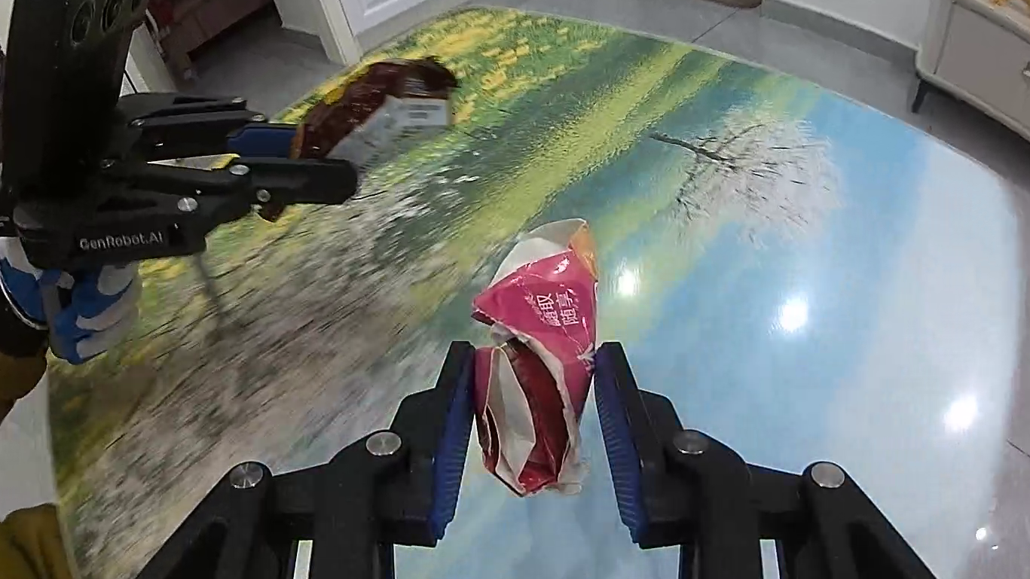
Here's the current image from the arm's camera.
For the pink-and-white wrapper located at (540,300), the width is 2.9 cm.
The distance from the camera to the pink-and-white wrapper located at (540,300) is 11.8 cm.
